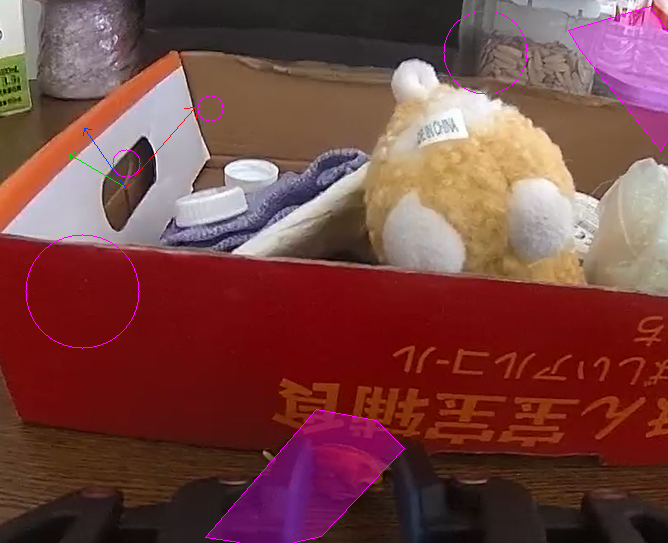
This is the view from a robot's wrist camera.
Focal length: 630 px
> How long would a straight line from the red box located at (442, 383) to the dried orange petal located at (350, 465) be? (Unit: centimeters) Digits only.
3.5
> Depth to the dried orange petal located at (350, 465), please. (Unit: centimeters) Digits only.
16.8
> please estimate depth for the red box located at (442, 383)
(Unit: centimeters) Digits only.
16.1
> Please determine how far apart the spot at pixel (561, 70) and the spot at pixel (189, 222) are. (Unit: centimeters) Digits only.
36.6
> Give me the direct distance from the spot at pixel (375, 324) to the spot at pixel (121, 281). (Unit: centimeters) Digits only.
6.3
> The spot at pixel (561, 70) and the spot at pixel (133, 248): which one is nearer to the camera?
spot at pixel (133, 248)
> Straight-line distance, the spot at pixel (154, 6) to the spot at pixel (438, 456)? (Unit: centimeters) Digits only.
42.9
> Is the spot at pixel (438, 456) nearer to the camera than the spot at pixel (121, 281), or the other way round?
spot at pixel (121, 281)
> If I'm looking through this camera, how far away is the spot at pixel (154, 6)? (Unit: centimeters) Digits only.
46.4
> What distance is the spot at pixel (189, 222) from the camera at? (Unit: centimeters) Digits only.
24.3
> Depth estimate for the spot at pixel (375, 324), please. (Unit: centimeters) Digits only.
15.1
